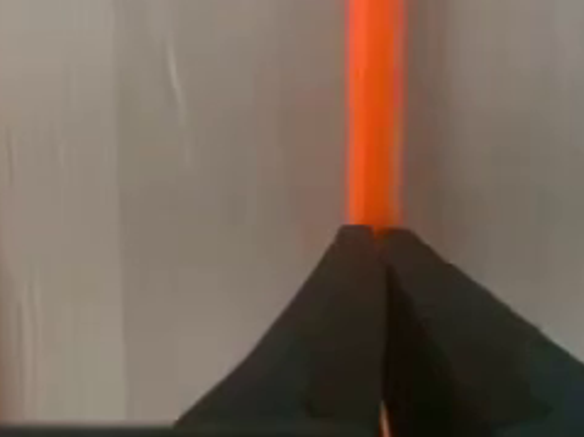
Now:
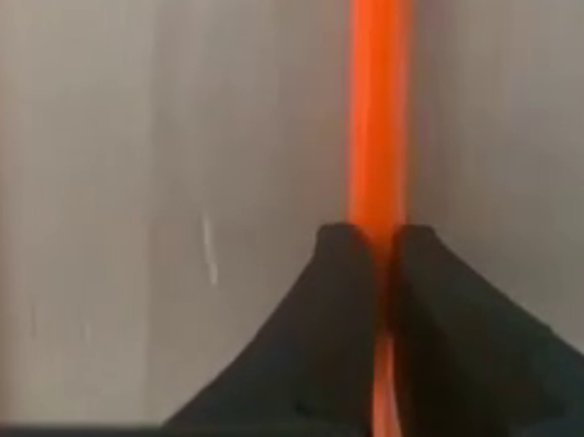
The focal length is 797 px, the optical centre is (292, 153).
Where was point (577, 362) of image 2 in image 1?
on the gripper
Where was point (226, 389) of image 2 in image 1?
on the gripper
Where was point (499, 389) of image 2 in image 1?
on the gripper
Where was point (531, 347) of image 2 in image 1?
on the gripper
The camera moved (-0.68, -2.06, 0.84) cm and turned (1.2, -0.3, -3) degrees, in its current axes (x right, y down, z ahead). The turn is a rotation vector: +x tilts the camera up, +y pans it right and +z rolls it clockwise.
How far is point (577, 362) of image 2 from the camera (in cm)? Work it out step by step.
In image 1: it moves with the camera, so can't triangulate
Depth ~ 7.0 cm
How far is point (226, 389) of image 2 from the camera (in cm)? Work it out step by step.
In image 1: it moves with the camera, so can't triangulate
Depth ~ 6.4 cm
